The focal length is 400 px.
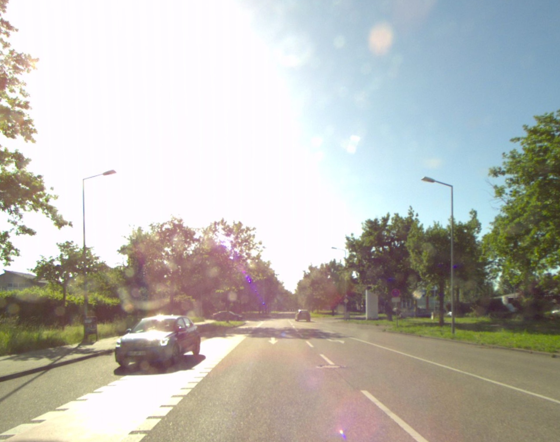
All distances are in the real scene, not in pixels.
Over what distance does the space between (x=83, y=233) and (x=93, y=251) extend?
13.8 ft

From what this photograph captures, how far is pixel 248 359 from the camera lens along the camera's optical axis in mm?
12780

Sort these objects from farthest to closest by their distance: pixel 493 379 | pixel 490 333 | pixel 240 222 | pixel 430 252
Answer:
pixel 240 222, pixel 430 252, pixel 490 333, pixel 493 379

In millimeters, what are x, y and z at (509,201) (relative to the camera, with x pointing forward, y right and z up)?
(19795, 10783, 764)

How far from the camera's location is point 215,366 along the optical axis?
11.1m

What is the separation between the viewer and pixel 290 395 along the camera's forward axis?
278 inches

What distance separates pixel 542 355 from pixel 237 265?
2867cm

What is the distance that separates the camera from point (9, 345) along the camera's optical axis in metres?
13.9

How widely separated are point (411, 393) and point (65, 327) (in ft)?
71.6

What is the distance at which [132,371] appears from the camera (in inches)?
423

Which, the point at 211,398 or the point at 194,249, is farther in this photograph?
the point at 194,249

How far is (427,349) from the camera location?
15752 millimetres

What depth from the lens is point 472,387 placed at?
7.97m

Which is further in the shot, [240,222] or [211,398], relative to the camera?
[240,222]

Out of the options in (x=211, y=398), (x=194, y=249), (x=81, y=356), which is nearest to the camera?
(x=211, y=398)

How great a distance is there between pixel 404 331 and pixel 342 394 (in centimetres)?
2055

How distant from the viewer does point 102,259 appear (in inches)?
927

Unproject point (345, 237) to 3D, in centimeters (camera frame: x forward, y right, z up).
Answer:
(4089, 652, -186)

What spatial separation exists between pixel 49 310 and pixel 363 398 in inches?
931

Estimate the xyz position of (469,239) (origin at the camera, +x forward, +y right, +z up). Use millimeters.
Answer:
(27287, 12574, -1382)

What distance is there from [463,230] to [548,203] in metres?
10.2

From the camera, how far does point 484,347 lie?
16.6 m

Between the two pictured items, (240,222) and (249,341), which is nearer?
(249,341)
